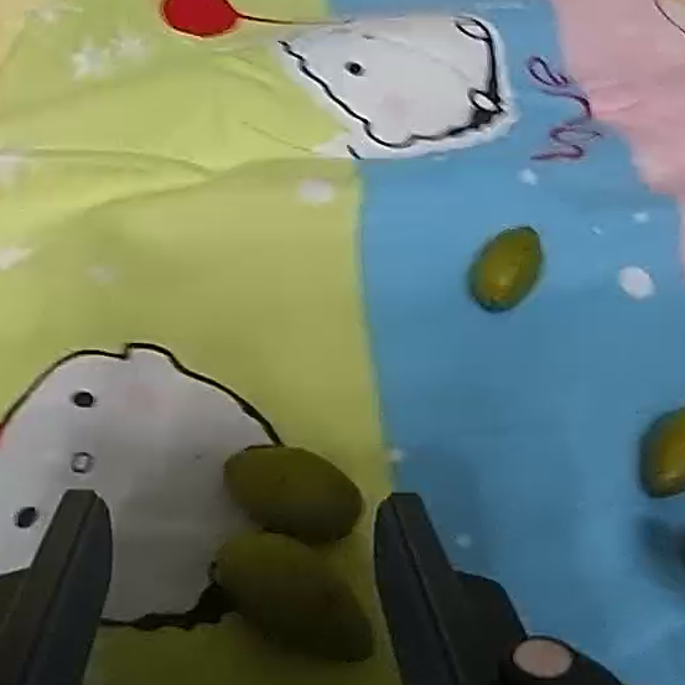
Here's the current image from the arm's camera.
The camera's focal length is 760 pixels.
**Question:** Can you estimate how wide the small green fruit at column 276, row 581 actually is?
**Answer:** 18 millimetres

